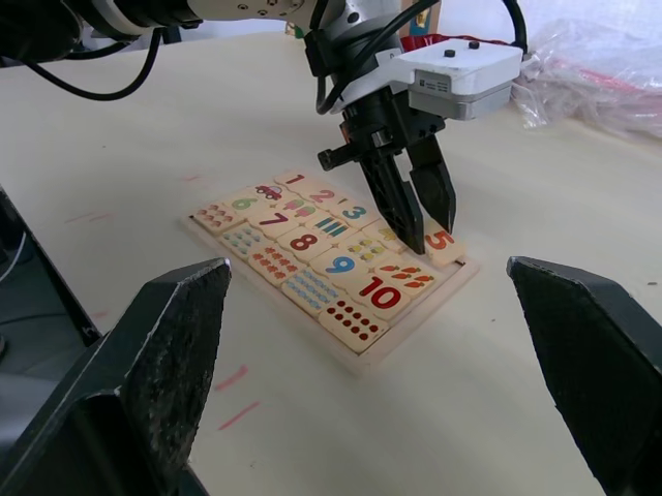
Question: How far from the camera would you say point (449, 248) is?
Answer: about 29.9 centimeters

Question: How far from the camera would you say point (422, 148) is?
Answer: about 29.9 centimeters

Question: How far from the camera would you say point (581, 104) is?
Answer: about 47.3 centimeters

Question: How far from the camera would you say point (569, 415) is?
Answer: about 7.7 centimeters

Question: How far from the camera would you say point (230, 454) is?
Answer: about 18.7 centimeters

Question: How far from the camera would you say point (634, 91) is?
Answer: about 43.4 centimeters

